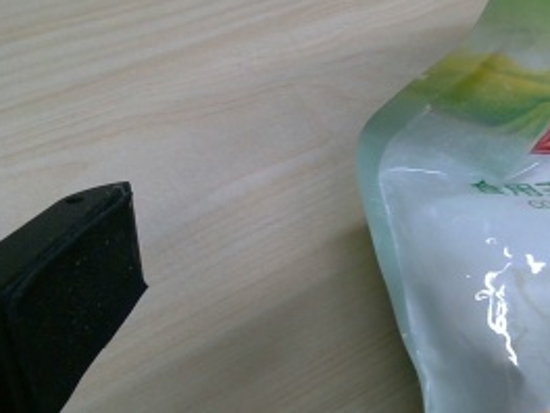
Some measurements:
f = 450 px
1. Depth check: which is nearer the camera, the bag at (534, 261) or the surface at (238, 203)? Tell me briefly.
Pretty sure it's the bag at (534, 261).
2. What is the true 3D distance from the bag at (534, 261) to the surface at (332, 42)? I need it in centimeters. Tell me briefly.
Best guess: 11.9 centimetres.
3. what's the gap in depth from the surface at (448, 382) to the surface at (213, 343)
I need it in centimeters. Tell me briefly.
3.0 centimetres behind.
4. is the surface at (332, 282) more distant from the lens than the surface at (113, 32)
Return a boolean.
False
